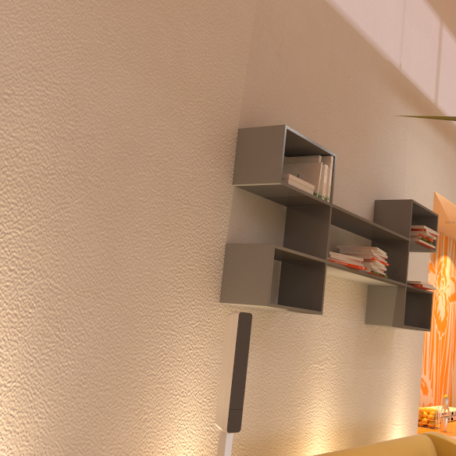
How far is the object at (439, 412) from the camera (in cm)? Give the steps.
Endpoints: (419, 409), (453, 411)
Physical size ≈ 30.7 cm
Size in pixels = √((453 - 419)² + (411 - 409)²) = 34 px
Focal length ≈ 690 px
Depth = focal length × physical size / size in pixels = 690 × 30.7 / 34 = 623.0 cm
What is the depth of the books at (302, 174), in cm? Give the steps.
Endpoints: (282, 169), (321, 169)
Physical size ≈ 18.9 cm
Size in pixels = 321 - 282 = 39 px
Depth = focal length × physical size / size in pixels = 690 × 18.9 / 39 = 334.4 cm
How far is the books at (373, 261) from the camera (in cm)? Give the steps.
Endpoints: (362, 261), (388, 263)
Physical size ≈ 14.6 cm
Size in pixels = √((388 - 362)² + (263 - 261)²) = 26 px
Depth = focal length × physical size / size in pixels = 690 × 14.6 / 26 = 387.5 cm
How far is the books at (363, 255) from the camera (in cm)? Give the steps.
Endpoints: (340, 252), (385, 256)
Physical size ≈ 25.7 cm
Size in pixels = √((385 - 340)² + (256 - 252)²) = 45 px
Depth = focal length × physical size / size in pixels = 690 × 25.7 / 45 = 394.1 cm
